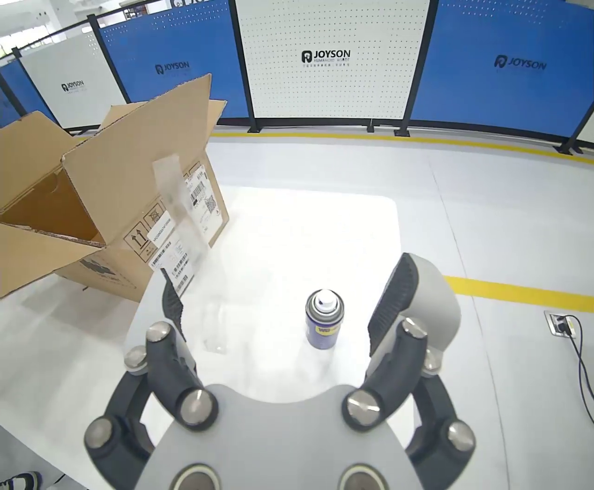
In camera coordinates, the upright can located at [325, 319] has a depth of 24.6cm.
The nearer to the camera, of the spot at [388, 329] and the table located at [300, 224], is the spot at [388, 329].
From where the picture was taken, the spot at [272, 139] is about 217.9cm away.
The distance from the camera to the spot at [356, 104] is 202.2cm.
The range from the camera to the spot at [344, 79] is 188.5cm.
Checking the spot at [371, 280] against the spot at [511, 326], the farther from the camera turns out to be the spot at [511, 326].
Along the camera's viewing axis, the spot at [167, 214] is 32.0cm out.
